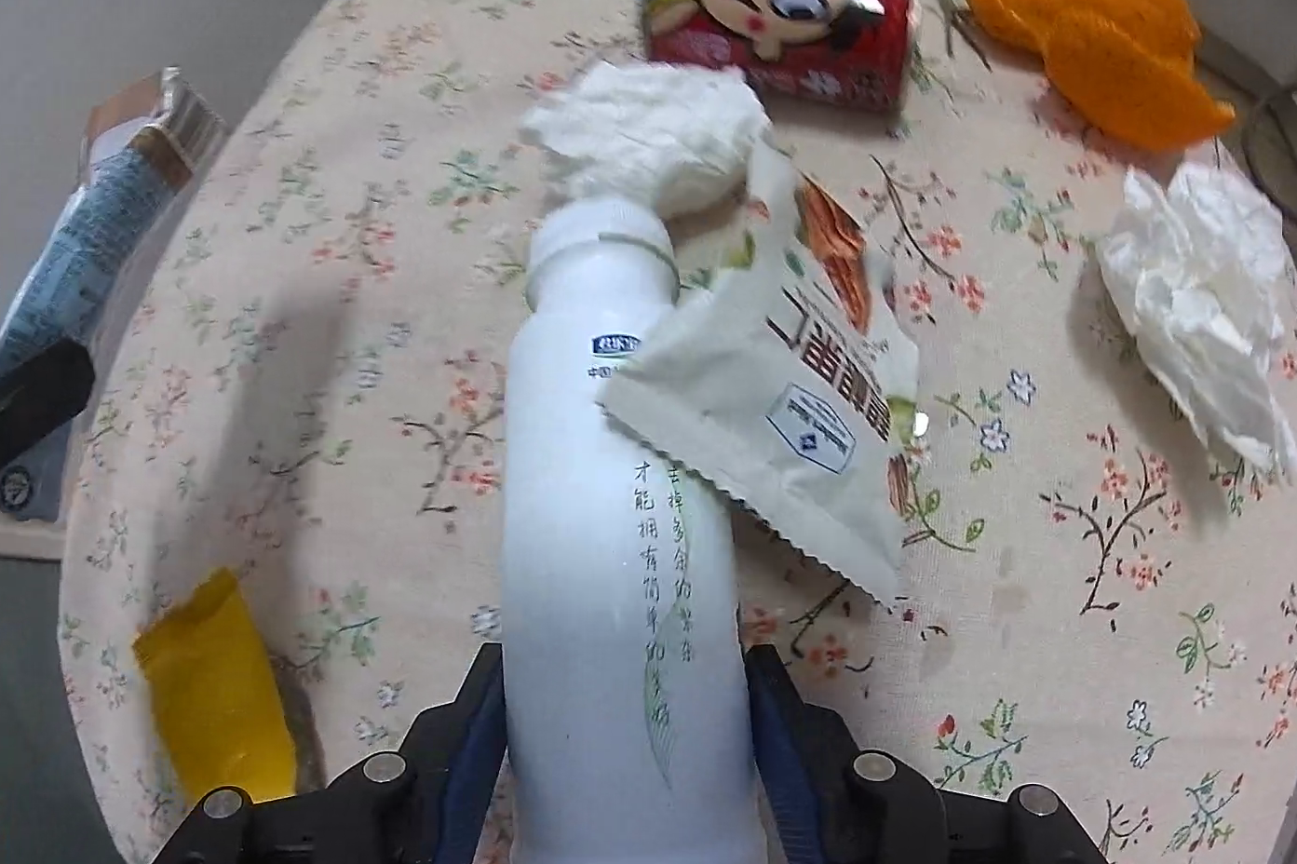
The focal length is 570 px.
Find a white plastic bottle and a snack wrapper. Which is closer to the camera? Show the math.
White plastic bottle: pixel (639, 843), depth ≈ 8.3 cm
Snack wrapper: pixel (778, 380), depth ≈ 10.7 cm
Depths: 8.3 < 10.7
Answer: white plastic bottle
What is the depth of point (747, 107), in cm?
13.1
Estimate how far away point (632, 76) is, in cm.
12.7
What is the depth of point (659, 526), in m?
0.101
